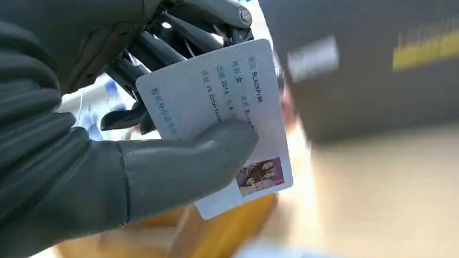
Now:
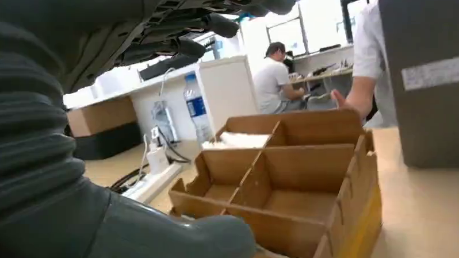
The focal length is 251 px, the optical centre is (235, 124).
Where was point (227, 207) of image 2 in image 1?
hidden
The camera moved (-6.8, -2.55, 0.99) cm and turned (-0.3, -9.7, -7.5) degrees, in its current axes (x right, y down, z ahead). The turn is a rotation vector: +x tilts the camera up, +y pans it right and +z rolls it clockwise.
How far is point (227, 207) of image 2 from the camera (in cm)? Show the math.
Same point in image 1: hidden, so can't triangulate
Depth ~ 23.2 cm
